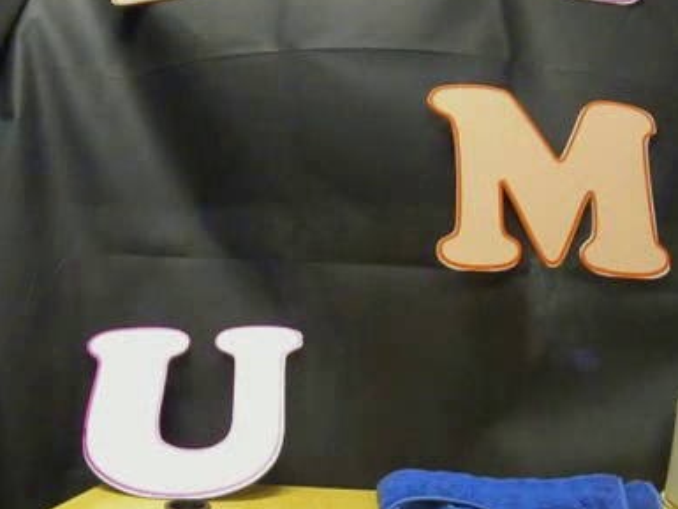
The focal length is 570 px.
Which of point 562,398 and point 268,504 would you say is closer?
point 268,504

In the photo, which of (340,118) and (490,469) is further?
(340,118)

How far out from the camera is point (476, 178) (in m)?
0.802

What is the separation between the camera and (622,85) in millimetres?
843

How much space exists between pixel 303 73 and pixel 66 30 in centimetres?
49.3

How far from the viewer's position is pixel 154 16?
0.963m

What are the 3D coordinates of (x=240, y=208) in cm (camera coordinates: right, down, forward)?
(-15.3, -8.6, 88.6)

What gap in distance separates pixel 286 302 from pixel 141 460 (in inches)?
13.61

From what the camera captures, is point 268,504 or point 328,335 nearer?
point 268,504

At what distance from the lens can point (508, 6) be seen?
89.5 cm

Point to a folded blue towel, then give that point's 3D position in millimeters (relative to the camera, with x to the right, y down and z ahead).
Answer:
(522,506), at (219, 311, 560)

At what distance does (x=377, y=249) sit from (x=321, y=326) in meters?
0.157

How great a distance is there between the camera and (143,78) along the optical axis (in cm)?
94.1

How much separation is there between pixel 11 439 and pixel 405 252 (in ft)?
2.167

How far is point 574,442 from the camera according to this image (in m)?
0.759

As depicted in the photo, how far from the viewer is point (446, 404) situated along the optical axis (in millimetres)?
796

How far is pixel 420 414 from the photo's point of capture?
31.49 inches

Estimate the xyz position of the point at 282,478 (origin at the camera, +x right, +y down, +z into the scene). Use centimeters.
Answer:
(-8.5, 39.1, 80.6)
